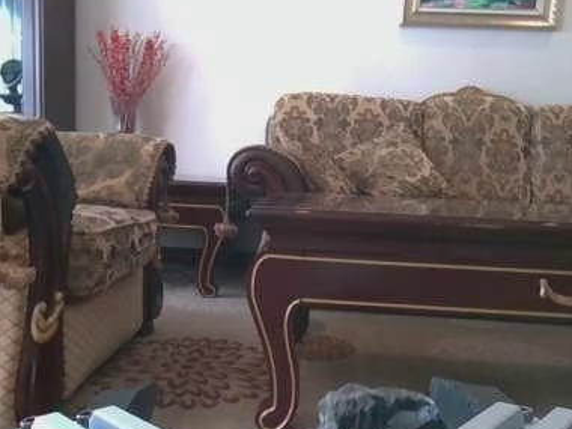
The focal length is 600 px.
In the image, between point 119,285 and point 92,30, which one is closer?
point 119,285

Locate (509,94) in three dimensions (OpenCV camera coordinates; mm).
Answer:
(1161, -624, 3166)

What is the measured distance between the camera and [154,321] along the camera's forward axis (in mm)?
2081

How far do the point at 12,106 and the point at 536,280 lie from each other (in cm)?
259.1

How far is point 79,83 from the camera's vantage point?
327.0 cm

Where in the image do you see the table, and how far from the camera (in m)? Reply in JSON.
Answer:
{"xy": [503, 261], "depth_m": 1.212}

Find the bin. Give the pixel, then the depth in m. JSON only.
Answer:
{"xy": [378, 414], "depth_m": 0.854}

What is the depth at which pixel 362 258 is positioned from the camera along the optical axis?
1.228m

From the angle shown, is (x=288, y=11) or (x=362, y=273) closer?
(x=362, y=273)

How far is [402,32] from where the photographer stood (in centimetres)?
316.7

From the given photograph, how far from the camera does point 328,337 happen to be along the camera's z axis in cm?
202.4

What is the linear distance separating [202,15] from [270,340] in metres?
2.393

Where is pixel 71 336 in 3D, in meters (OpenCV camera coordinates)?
(-0.482, 0.273, 1.296)

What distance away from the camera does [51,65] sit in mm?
2975

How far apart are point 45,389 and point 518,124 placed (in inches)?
98.36

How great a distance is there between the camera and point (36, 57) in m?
2.869

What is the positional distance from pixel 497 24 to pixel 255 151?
159.1cm

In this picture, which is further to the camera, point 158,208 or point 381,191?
point 381,191

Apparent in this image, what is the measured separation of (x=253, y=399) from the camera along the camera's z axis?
4.774ft
